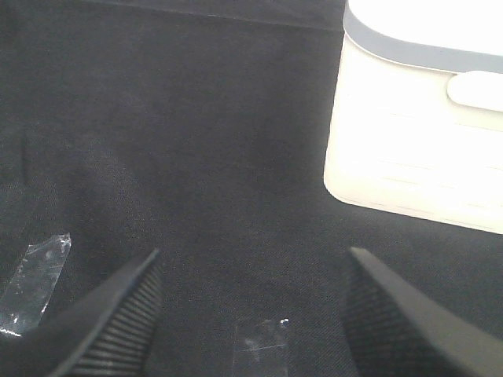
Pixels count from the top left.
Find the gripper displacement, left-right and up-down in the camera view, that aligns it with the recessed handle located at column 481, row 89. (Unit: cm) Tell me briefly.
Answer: About 16.1 cm right and 3.0 cm up.
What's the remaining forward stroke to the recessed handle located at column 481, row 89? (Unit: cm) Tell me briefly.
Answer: Still 17.1 cm.
